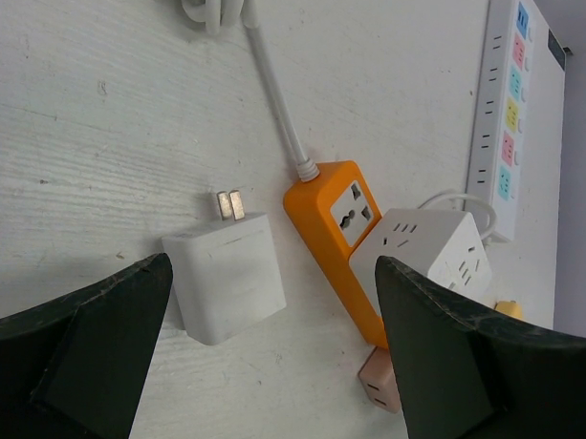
[request] Distance from point [39, 70] to point [96, 196], in inches?
[reply] 2.3
[request] Is point [39, 70] nearer than 3 inches to the camera or not?
[reply] No.
[request] At what distance from the camera does point [141, 251] appear, in inches?
[reply] 7.5
[request] Is it more than 5.8 inches from the camera to point [199, 132]?
[reply] Yes.
[request] From the camera's point of view, is point [130, 125] more than 10 inches away?
[reply] No.
[request] Depth to point [96, 196], please. Use inches.
[reply] 6.9
